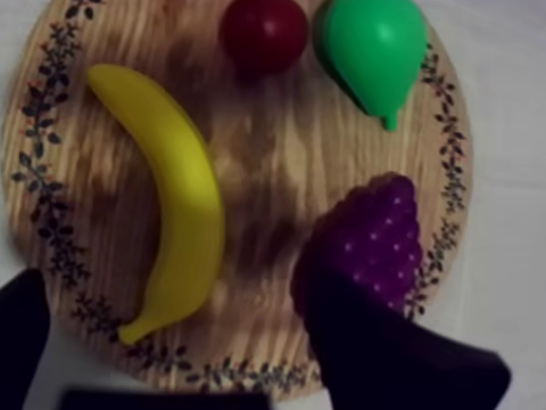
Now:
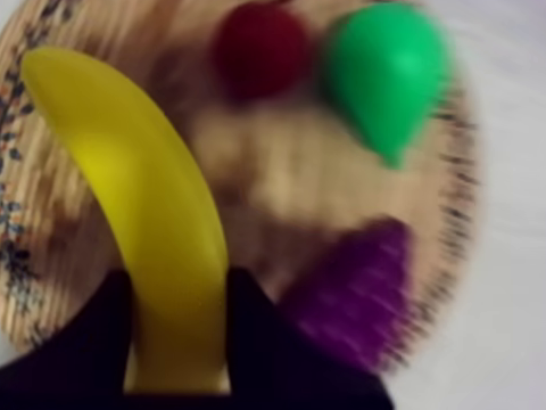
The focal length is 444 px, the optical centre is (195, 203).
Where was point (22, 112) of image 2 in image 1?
[57, 100]
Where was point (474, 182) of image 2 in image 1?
[460, 137]
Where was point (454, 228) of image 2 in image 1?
[449, 180]
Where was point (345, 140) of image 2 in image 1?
[344, 107]
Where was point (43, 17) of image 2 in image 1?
[68, 18]
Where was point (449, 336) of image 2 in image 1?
[457, 283]
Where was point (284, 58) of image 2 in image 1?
[289, 36]
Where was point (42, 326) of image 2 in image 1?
[88, 298]
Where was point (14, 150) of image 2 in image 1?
[52, 135]
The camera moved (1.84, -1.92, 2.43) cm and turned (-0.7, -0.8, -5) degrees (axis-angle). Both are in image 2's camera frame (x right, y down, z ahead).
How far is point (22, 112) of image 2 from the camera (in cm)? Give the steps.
Same point in image 1: (57, 100)
Lens distortion: too large to triangulate
Depth ≈ 19.7 cm
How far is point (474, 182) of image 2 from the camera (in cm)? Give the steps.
Same point in image 1: (460, 137)
Lens distortion: too large to triangulate
Depth ≈ 23.8 cm
